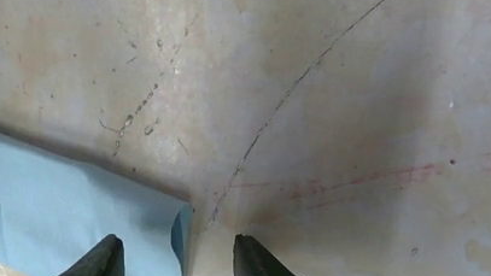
Teleop check — nudging the hand 2 in forward, would it still be short of the light blue cloth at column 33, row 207?
1) Yes
2) No

2

Is the light blue cloth to the gripper's left or to its right?
1) right
2) left

2

